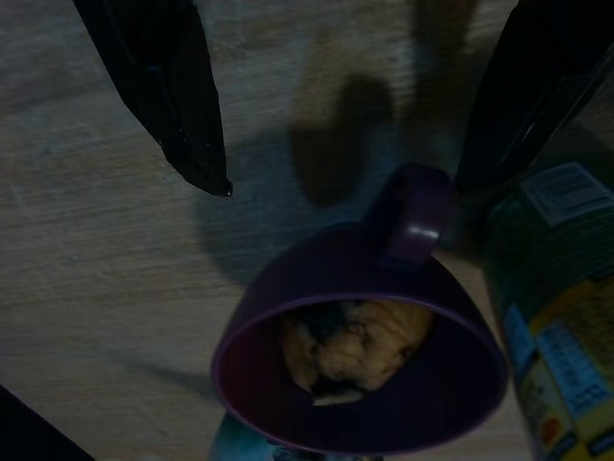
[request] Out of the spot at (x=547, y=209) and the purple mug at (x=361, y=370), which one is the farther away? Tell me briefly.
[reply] The purple mug at (x=361, y=370) is further away.
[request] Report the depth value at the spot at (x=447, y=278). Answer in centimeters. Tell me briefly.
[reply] It's about 12.2 centimeters away.
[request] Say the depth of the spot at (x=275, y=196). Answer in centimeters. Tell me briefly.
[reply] That's 16.6 centimeters.
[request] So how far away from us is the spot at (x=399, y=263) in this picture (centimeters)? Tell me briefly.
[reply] It's roughly 11.4 centimeters from the lens.
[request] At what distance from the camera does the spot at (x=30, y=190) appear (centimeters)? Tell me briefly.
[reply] The camera is 17.4 centimeters from the spot at (x=30, y=190).
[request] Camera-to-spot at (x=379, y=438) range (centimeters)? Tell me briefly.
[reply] 17.1 centimeters from the camera.
